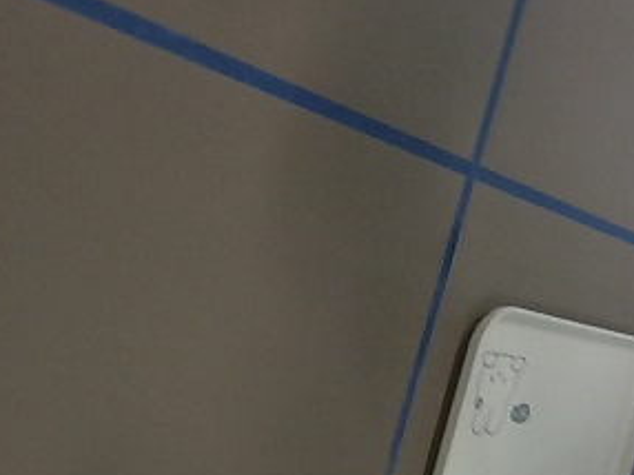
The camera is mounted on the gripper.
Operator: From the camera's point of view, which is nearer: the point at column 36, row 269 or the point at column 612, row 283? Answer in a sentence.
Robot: The point at column 36, row 269 is the nearer one.
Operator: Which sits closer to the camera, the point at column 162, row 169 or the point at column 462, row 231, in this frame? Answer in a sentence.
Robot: The point at column 162, row 169 is nearer the lens.
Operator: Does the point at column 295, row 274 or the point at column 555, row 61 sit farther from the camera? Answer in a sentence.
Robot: It's the point at column 555, row 61.
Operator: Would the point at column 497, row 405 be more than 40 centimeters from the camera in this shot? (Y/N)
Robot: Y.
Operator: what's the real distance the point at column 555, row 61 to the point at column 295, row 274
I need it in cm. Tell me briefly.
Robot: Somewhere around 27.7 centimeters.
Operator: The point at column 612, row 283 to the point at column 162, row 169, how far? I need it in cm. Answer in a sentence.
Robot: I get 51.1 centimeters.
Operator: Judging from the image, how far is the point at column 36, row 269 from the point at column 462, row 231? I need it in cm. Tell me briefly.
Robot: Roughly 33.3 centimeters in a straight line.
